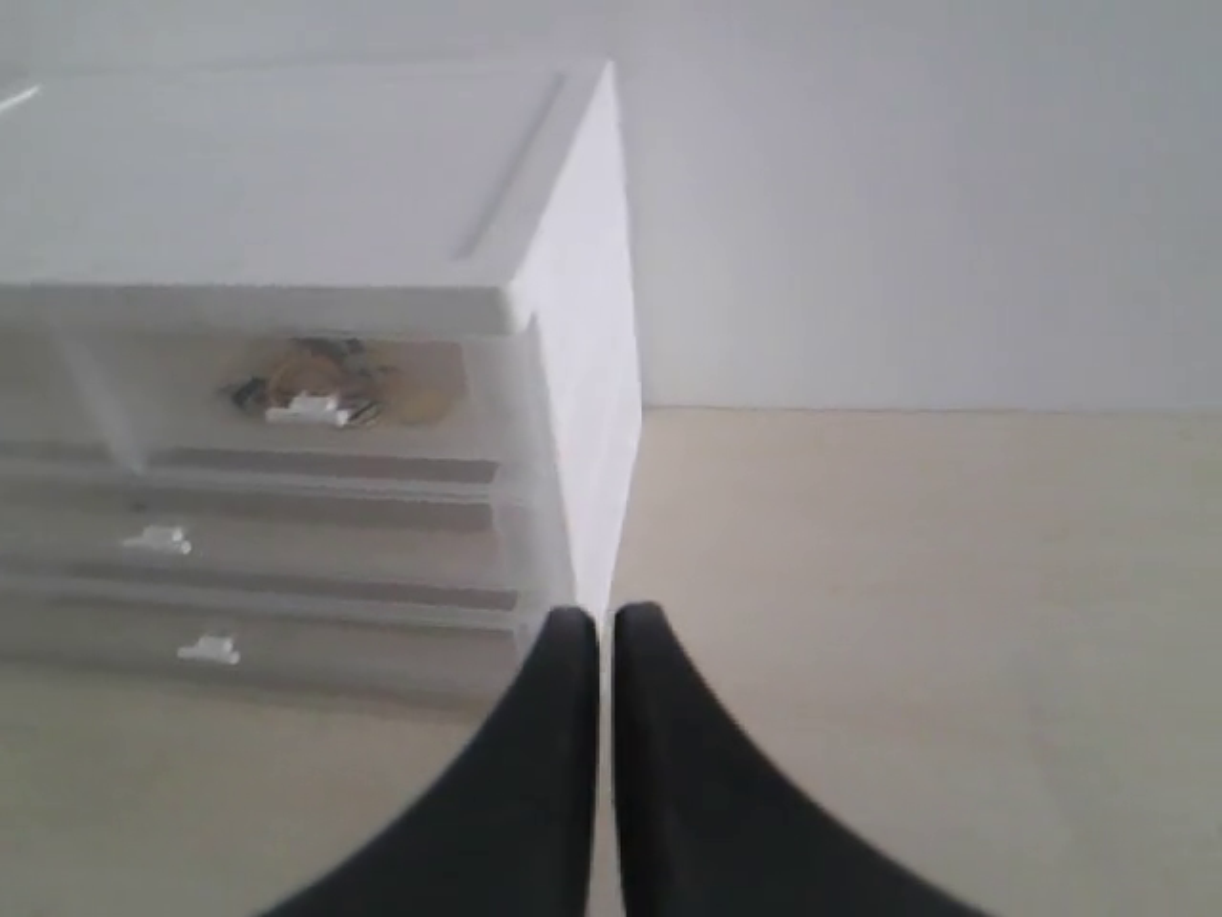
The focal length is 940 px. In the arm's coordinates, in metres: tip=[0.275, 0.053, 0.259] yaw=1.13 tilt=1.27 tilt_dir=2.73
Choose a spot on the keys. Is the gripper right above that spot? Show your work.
Keys: at (361, 411)
Where the gripper would land: below the image
Gap right in the image ≈ -0.106 m
Gap up in the image ≈ 0.224 m
Image right, in the arm's axes = (cos(yaw), sin(yaw)) = (cos(1.13), sin(1.13)) = (0.427, 0.904)
Image up, in the arm's axes = (-sin(yaw), cos(yaw)) = (-0.904, 0.427)
Move = gap right × image right + gap up × image up = -0.106 × (0.427, 0.904) + 0.224 × (-0.904, 0.427) = (-0.248, 0.000) m
New position = tip + move = (0.275, 0.053) + (-0.248, 0.000) = (0.027, 0.053) m
Length of the move = √((-0.248)² + 0.000²) = 0.248 m
Lined up (within 0.02 m)? 0.248 ≥ 0.02, so no
